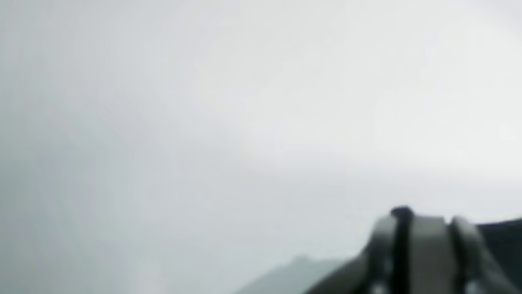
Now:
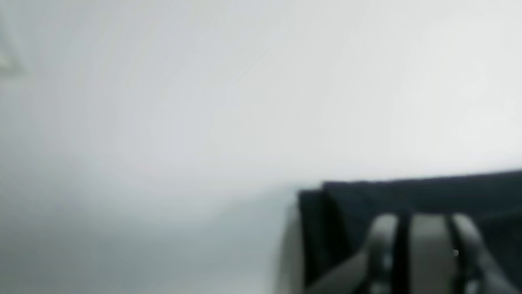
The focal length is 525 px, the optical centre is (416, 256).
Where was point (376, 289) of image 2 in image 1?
on the gripper
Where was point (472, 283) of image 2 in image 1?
on the gripper
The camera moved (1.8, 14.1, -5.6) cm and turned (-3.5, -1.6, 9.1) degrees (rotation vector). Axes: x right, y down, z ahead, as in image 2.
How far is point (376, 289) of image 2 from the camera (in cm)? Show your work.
In image 1: it moves with the camera, so can't triangulate
Estimated depth ~ 9.8 cm
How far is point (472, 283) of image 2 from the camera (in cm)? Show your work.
In image 1: it moves with the camera, so can't triangulate
Estimated depth ~ 10.0 cm
